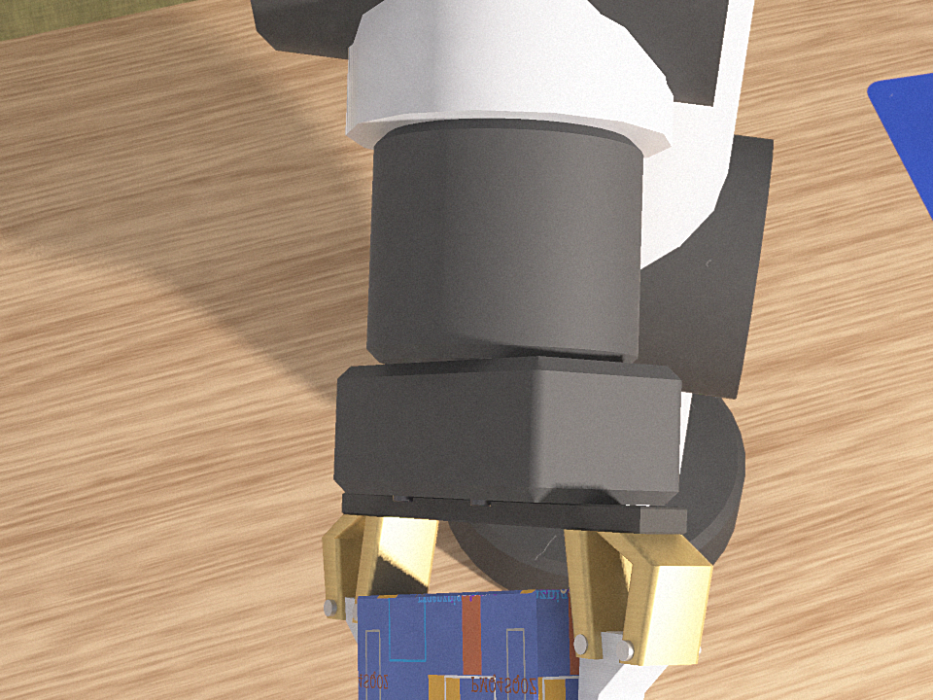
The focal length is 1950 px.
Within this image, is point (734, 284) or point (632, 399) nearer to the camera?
point (632, 399)

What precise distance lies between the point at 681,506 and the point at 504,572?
0.084 meters

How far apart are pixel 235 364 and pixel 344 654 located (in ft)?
0.583

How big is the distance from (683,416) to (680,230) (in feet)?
0.446

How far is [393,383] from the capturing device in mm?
487

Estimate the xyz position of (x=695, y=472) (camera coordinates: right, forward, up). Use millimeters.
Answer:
(104, 885, -56)

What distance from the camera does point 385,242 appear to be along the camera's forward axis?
0.473m

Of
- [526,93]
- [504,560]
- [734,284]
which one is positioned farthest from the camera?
[504,560]

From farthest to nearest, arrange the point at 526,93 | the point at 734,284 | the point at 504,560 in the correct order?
the point at 504,560, the point at 734,284, the point at 526,93

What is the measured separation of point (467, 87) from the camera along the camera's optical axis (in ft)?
1.485

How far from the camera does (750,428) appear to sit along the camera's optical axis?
94.7 cm

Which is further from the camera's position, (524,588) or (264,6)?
(524,588)

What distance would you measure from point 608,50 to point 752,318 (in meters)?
0.548

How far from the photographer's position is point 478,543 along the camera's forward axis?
0.874 metres

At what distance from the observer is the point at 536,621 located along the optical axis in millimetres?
447

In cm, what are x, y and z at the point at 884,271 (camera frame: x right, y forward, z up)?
(21.7, 101.4, 4.1)

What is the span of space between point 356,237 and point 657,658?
2.042 ft

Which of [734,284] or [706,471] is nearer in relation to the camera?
[734,284]

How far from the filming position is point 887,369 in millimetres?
971

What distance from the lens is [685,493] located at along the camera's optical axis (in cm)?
87.8

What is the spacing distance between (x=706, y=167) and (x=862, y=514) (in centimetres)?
26.4

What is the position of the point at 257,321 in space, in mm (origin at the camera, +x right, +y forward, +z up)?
(-106, 989, 14)

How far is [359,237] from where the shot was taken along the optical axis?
1027mm
